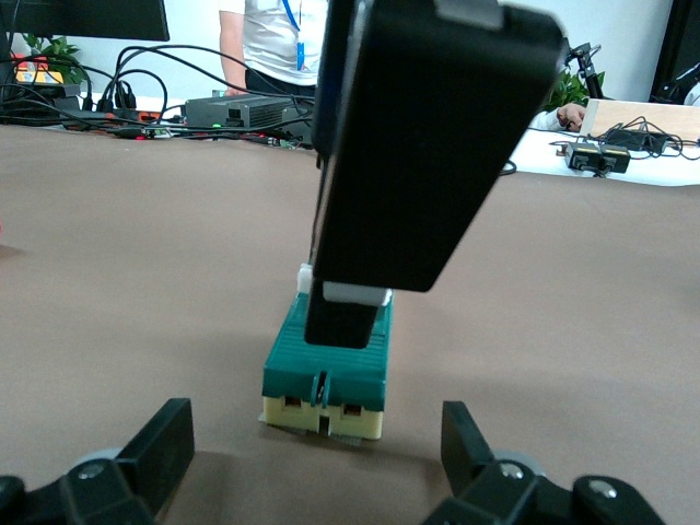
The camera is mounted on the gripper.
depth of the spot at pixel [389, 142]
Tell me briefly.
Measured from the camera, the spot at pixel [389, 142] is 78 mm away.
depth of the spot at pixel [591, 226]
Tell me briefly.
Measured from the camera, the spot at pixel [591, 226] is 399 mm away.
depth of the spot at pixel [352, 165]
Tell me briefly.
Measured from the camera, the spot at pixel [352, 165] is 81 mm away.
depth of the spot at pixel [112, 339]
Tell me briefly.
Measured from the camera, the spot at pixel [112, 339] is 200 mm away.
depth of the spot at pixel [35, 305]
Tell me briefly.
Measured from the camera, the spot at pixel [35, 305] is 222 mm away.
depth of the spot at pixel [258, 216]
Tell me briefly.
Measured from the camera, the spot at pixel [258, 216] is 370 mm away.
